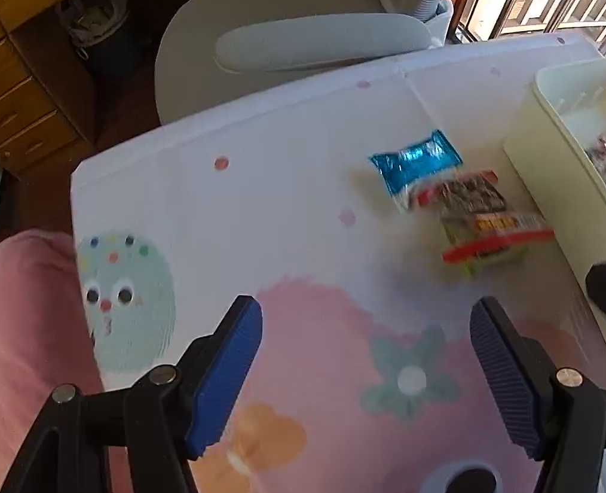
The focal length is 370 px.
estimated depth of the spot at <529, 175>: 259 millimeters
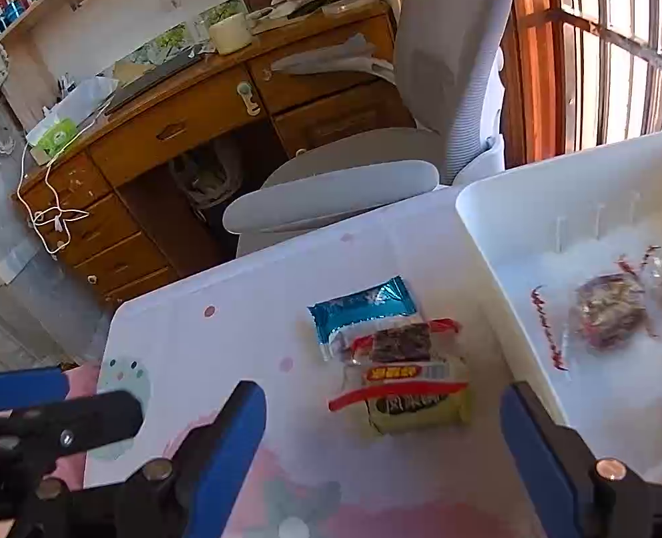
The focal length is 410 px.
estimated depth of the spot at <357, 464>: 239 millimeters
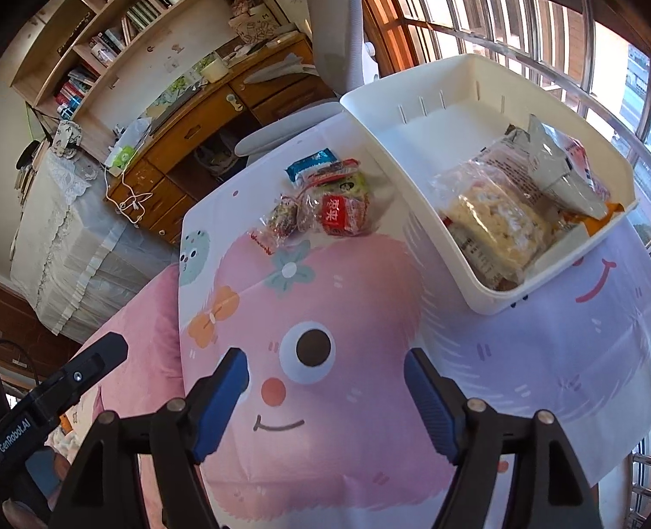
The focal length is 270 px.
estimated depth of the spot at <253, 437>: 248 millimeters
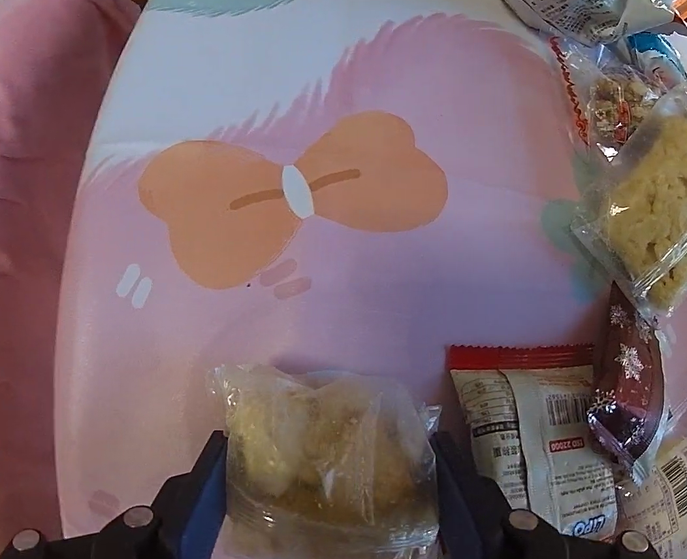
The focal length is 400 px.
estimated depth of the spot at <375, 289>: 138 millimeters
